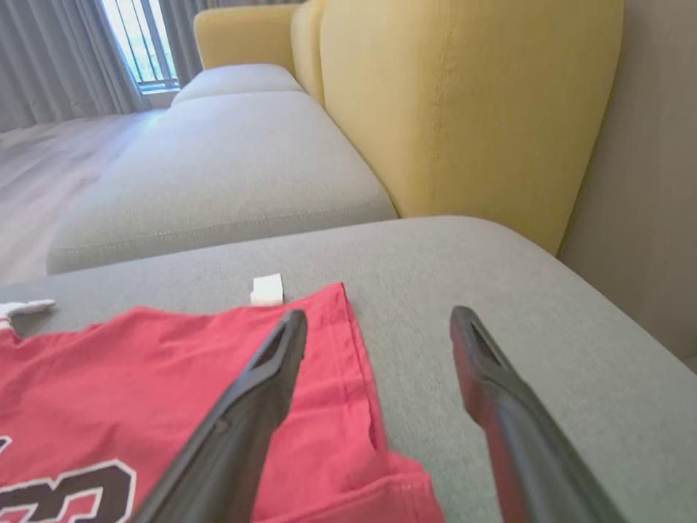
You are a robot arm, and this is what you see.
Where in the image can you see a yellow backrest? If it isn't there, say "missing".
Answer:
(461, 94)
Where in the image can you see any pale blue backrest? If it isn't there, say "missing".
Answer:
missing
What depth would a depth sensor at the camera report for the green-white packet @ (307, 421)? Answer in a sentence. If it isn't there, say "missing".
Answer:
missing
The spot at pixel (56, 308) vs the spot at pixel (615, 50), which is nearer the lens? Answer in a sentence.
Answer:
I'd say the spot at pixel (56, 308).
